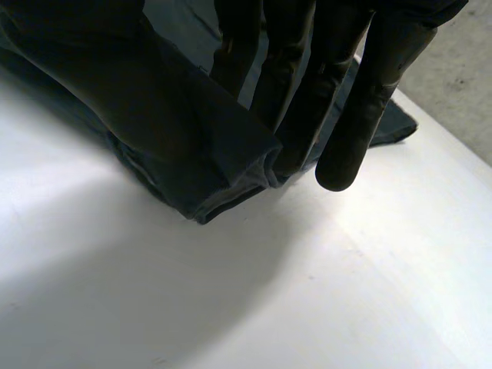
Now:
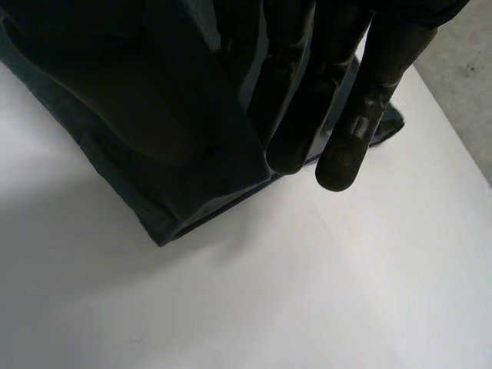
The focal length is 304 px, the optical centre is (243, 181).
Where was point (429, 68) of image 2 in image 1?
[417, 91]
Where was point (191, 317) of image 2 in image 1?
out of view
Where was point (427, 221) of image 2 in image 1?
[482, 241]
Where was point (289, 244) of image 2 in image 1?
[337, 296]
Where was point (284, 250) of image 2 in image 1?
[332, 306]
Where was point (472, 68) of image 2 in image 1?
[461, 81]
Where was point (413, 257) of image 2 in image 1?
[488, 287]
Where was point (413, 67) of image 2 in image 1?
[401, 92]
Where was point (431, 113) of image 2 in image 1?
[435, 130]
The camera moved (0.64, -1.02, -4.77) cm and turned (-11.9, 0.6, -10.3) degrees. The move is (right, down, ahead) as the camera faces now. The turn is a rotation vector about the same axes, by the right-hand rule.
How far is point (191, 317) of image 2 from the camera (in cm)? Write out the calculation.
Match in image 1: out of view, so can't triangulate
Depth ≈ 16.0 cm
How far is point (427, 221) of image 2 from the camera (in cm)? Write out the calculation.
Match in image 1: (482, 241)
Lens distortion: small
Corrected for the turn = (482, 241) rotated by (11.9, -0.6, 10.3) degrees = (461, 217)
Parallax in x = 461 - 427 = 34 px
Pixels from centre = 461 - 243 = 218 px
Depth = (focal length * move right - pixels from centre * move ahead) / parallax = (304 * 0.64 - 218 * (-4.77)) / 34 = (194.56 - (-1039.86)) / 34 = 1234.42 / 34 = 36.3 cm
